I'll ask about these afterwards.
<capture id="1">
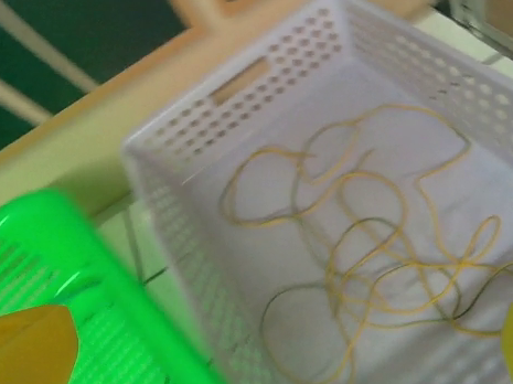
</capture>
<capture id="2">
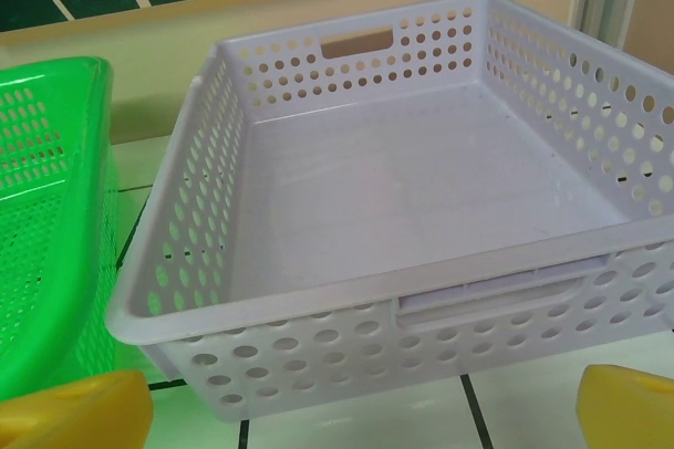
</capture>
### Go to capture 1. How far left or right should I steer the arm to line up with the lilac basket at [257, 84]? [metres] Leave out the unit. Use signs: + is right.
-0.024

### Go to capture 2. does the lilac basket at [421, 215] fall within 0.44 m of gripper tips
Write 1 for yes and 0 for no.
1

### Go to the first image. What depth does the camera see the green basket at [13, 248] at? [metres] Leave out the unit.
0.388

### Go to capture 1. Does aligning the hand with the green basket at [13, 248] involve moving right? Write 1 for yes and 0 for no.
0

